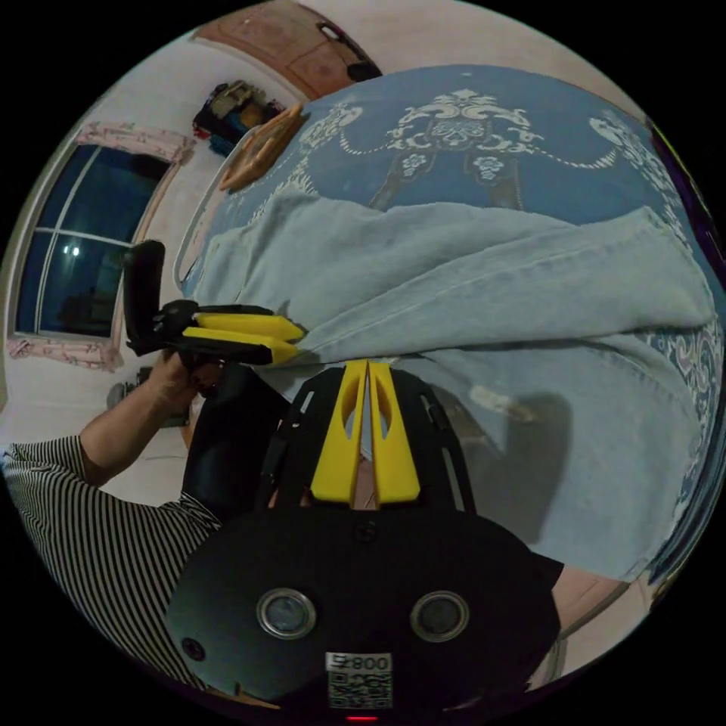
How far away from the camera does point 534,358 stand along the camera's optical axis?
0.17 metres

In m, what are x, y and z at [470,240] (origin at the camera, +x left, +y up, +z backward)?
(-0.115, 0.143, -0.187)

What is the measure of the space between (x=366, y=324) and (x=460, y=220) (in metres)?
0.17

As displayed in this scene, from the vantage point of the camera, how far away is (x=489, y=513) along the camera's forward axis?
0.578ft

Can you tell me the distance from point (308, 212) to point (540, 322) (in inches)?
15.40

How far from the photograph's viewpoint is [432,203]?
0.23 m

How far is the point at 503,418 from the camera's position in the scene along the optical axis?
0.18 metres

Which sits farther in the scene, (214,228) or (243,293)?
(214,228)

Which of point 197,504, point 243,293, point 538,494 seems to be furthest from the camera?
point 243,293

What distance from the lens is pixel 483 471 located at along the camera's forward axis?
185 millimetres

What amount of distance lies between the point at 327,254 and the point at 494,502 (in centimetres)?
38.8

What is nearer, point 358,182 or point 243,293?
point 358,182

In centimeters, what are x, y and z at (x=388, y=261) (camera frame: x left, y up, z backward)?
(-2.9, 13.7, -24.2)

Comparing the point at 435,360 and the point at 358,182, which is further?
the point at 358,182

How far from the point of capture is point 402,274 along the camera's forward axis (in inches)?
9.16

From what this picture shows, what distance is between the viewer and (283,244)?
1.134 feet

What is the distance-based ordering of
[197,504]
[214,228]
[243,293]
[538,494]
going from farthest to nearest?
1. [214,228]
2. [243,293]
3. [197,504]
4. [538,494]

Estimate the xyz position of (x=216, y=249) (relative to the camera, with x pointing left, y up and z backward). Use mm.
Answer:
(435, 359, -473)

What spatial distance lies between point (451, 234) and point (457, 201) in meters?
0.08

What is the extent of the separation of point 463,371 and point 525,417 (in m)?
0.08

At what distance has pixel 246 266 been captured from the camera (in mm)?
417

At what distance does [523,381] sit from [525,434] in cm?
5.2

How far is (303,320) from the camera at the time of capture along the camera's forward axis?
1.030 feet
